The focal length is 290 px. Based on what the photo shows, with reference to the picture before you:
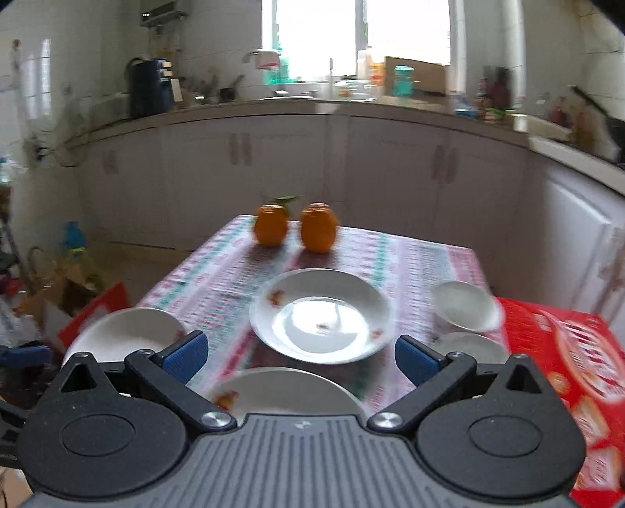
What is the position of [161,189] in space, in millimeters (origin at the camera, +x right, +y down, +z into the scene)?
(-711, -404, 1316)

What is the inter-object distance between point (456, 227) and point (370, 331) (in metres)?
0.943

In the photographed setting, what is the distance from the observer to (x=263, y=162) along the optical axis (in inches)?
44.99

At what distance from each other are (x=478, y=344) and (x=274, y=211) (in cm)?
41.1

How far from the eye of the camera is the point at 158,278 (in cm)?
142.3

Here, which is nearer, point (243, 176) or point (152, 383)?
point (152, 383)

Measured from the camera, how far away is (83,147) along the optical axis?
1.262m

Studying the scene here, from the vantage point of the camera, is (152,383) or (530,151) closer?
(152,383)

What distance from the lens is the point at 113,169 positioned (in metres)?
1.312

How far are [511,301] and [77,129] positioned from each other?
2.159 m

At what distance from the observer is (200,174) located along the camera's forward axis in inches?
48.48

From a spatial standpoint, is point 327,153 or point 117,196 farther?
point 117,196

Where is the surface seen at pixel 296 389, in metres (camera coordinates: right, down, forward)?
(-0.006, 0.121, 0.277)

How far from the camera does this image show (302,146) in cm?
107.1

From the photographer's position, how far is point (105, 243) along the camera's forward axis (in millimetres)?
1581

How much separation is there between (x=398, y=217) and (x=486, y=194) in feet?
1.300

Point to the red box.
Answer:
(563, 351)

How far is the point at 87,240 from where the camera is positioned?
1.520m
